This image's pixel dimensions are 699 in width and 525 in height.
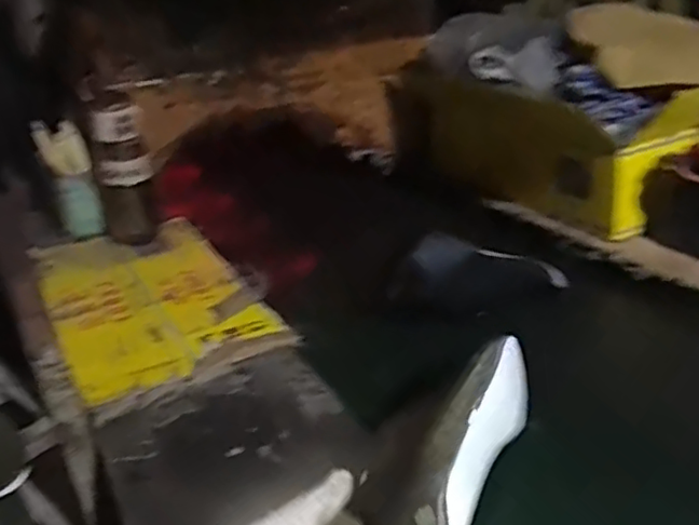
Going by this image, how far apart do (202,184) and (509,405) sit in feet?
2.507

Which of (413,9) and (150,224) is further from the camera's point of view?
(413,9)

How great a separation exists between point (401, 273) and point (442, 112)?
459 mm

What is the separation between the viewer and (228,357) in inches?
28.92

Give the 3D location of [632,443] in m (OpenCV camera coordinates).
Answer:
(0.307, 0.196, 0.726)

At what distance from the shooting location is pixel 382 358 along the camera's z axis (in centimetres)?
75.6

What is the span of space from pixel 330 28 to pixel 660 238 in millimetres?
608

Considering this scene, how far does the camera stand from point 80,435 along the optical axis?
0.637 meters

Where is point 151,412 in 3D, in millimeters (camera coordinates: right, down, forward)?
(-195, 147, 658)

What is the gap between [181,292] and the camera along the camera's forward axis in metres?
0.867

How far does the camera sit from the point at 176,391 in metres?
0.686

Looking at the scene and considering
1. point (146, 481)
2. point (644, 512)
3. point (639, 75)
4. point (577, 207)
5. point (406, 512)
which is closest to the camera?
point (406, 512)

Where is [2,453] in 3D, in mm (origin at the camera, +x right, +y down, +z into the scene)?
(-272, 149, 526)

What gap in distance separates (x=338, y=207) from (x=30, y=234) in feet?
1.953

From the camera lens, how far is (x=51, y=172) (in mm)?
1149

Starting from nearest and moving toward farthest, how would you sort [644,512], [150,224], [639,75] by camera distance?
1. [644,512]
2. [639,75]
3. [150,224]

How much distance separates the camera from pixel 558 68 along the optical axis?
91.9 centimetres

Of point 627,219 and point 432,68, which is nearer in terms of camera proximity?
point 627,219

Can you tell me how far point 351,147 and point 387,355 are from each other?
56.8cm

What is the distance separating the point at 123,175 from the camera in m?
0.984

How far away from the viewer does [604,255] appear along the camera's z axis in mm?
911

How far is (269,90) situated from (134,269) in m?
0.378

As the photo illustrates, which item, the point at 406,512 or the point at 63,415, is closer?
the point at 406,512
